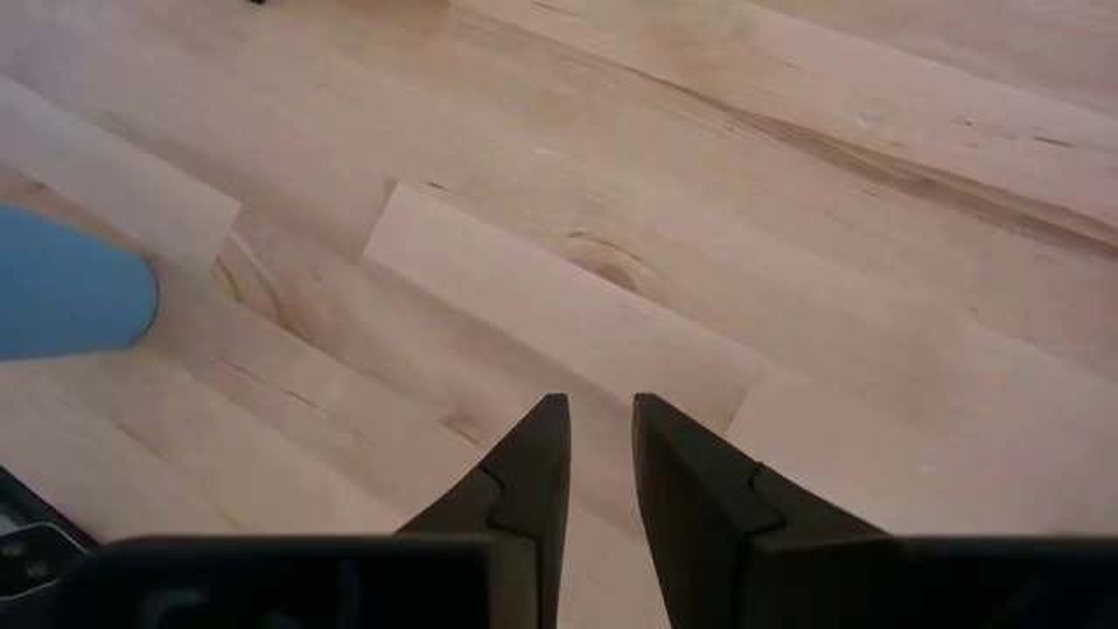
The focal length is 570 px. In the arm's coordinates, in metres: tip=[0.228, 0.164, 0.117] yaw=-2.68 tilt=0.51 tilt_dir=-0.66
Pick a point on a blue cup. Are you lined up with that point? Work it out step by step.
Blue cup: at (79, 290)
Spot straight below the gripper: (655, 391)
Offset right in the image ~ -0.262 m
Offset up in the image ~ 0.046 m
Image right, in the arm's axes = (cos(yaw), sin(yaw)) = (cos(-2.68), sin(-2.68)) = (-0.895, -0.445)
Image up, in the arm's axes = (-sin(yaw), cos(yaw)) = (0.445, -0.895)
Move = offset right * image right + offset up * image up = -0.262 * (-0.895, -0.445) + 0.046 * (0.445, -0.895) = (0.255, 0.075) m
Target = tip + move = (0.228, 0.164) + (0.255, 0.075) = (0.483, 0.239) m
Length of the move = sqrt(0.255**2 + 0.075**2) = 0.266 m
Lined up (within 0.02 m)? 0.266 >= 0.02, so no
